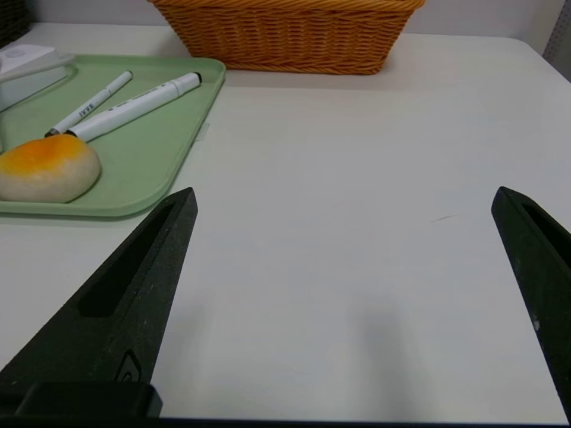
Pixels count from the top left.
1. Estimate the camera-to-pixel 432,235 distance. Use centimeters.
24.7 cm.
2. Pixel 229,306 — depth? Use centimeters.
21.3 cm.
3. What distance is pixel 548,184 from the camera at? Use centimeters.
28.3 cm.
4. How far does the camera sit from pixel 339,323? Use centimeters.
20.2 cm.
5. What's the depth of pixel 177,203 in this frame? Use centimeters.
10.9 cm.
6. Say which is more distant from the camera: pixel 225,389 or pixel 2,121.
Pixel 2,121.
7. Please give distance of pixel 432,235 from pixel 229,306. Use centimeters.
13.6 cm.
